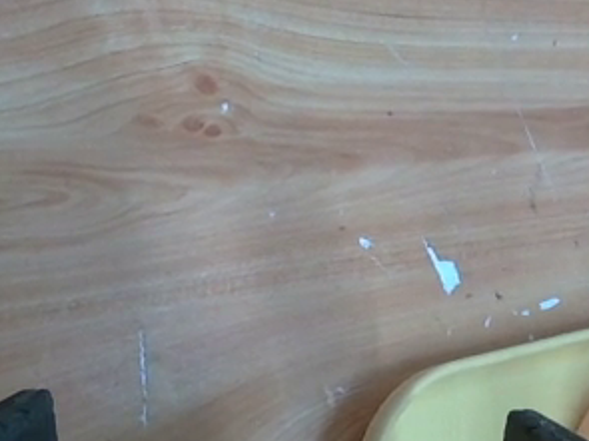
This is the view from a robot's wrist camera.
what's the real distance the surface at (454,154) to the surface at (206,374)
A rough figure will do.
100 mm.

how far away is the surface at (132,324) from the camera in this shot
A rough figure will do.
176 mm.

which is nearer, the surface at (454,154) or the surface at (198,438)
The surface at (198,438).

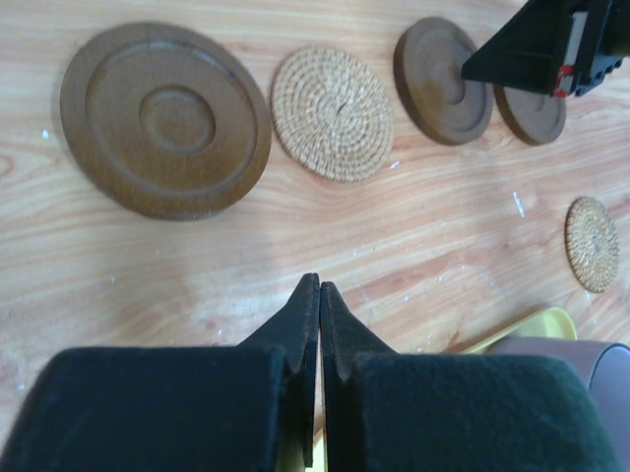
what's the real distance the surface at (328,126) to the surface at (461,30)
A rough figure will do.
177 mm.

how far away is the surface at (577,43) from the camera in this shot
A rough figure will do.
235 mm.

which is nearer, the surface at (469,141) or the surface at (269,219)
The surface at (269,219).

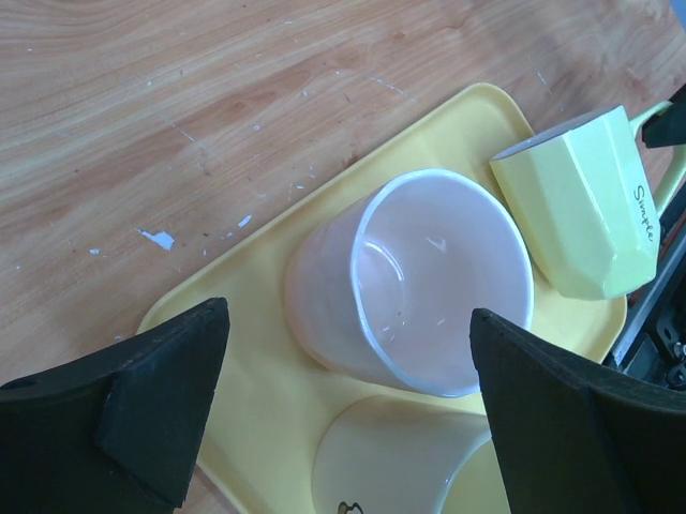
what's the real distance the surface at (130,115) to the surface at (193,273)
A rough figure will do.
83 mm.

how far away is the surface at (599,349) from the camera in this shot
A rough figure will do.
316 mm.

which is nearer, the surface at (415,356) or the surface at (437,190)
The surface at (437,190).

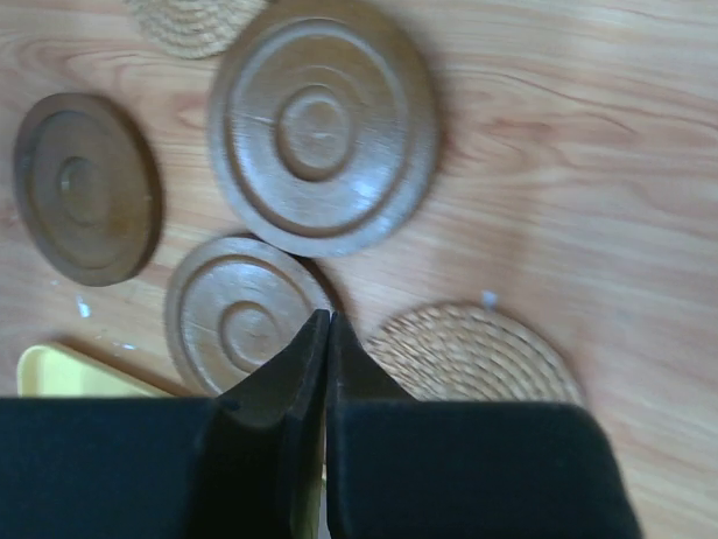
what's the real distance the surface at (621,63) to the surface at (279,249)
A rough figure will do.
158 mm.

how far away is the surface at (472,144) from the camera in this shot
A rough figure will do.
182 mm.

